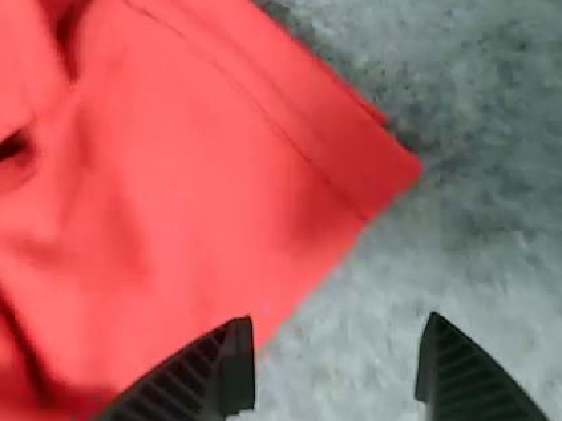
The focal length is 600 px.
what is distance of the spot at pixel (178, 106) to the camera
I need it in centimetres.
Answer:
15.5 cm.
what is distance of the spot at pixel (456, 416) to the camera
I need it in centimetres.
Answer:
9.4 cm.
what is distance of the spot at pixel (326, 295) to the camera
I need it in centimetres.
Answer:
16.2 cm.
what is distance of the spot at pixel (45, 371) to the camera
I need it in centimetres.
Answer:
17.3 cm.
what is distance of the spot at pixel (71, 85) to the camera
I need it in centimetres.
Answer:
15.6 cm.
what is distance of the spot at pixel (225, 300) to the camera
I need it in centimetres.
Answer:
16.3 cm.
